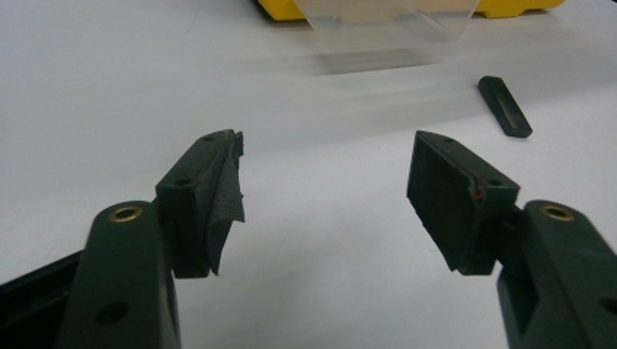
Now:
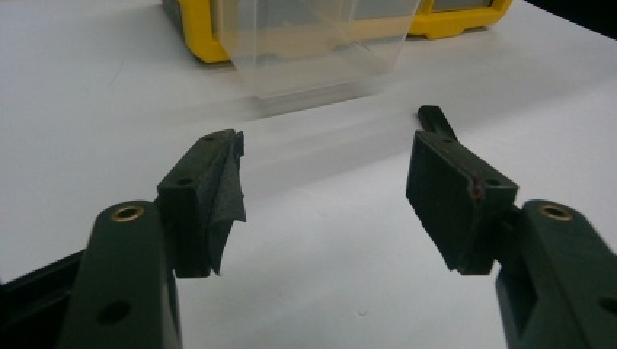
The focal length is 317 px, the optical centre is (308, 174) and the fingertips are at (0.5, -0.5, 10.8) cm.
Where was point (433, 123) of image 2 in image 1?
[495, 94]
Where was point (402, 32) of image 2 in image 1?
[469, 8]
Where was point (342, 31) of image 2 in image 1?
out of view
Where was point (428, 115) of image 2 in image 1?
[489, 86]
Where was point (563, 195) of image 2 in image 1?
out of view
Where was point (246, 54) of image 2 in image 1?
[320, 14]
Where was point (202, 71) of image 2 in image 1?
[271, 29]
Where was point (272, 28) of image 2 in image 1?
out of view
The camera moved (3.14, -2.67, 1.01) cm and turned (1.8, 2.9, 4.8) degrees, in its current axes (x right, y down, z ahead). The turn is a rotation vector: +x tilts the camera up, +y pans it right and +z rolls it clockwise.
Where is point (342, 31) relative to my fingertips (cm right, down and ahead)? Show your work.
Same point in image 1: out of view, so can't triangulate
Estimated depth ≈ 19.6 cm
Right of the camera = (x - centre x) × depth / focal length = (342 - 308) × 19.6 / 317 = 2.1 cm
Down from the camera = (y - centre y) × depth / focal length = (31 - 174) × 19.6 / 317 = -8.8 cm
From the fingertips = (right, down, depth) - fingertips = (2.1, -8.8, 19.6) - (0.5, -0.5, 10.8) = (1.6, -8.3, 8.8) cm
Between the fingers? no
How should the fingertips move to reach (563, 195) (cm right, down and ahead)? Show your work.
Same point in image 1: out of view, so can't triangulate
Estimated depth ≈ 21.3 cm
Right of the camera ≈ 17.4 cm
Down from the camera ≈ 1.4 cm
From the fingertips = (right, down, depth) - fingertips = (17.4, 1.4, 21.3) - (0.5, -0.5, 10.8) = (16.9, 1.9, 10.5) cm
Between the fingers? no
